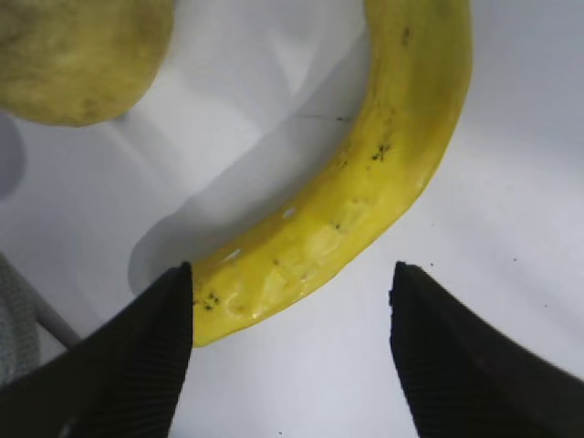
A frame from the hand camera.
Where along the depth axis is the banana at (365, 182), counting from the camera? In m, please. 0.153 metres
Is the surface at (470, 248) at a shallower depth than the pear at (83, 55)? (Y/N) N
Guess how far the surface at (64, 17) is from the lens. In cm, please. 12.3 centimetres
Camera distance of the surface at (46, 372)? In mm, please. 72 millimetres
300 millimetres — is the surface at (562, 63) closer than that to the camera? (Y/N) Y
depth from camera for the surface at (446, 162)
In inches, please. 7.2 inches
